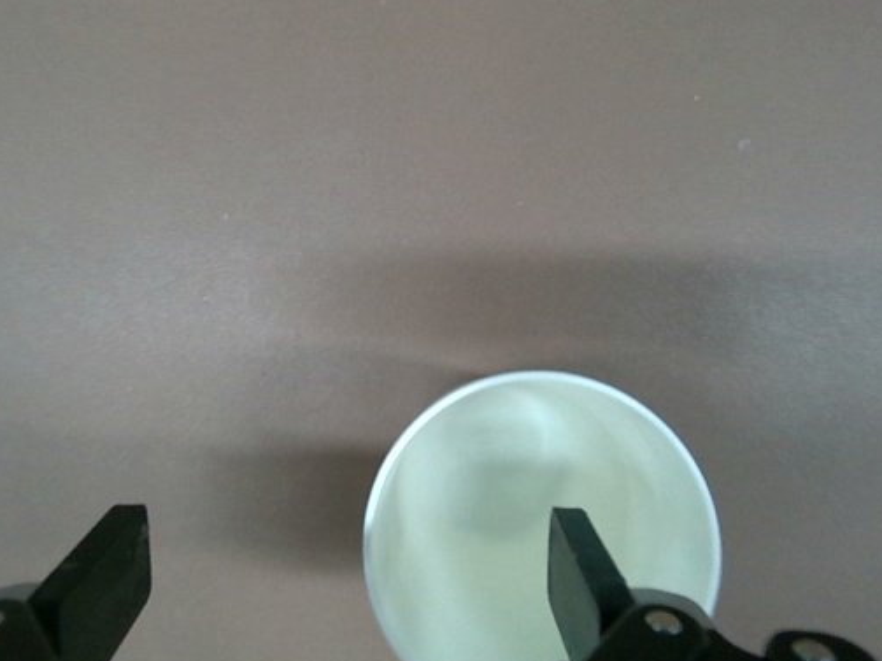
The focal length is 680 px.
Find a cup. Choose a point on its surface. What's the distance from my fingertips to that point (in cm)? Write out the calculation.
Where the fingertips would meet: pixel (348, 545), depth ≈ 16.4 cm
Cup: pixel (516, 446), depth ≈ 22.6 cm
Ahead = object depth - fingertip depth = 22.6 - 16.4 = 6.2 cm
Right of the fingertips ≈ 5.2 cm
Down from the fingertips ≈ -1.0 cm
Straight-line distance = √(ahead² + right² + down²) = √(6.2² + 5.2² + (-1.0)²) = 8.2 cm
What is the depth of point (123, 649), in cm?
22.6
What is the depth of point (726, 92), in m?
0.23
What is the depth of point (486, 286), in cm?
22.8
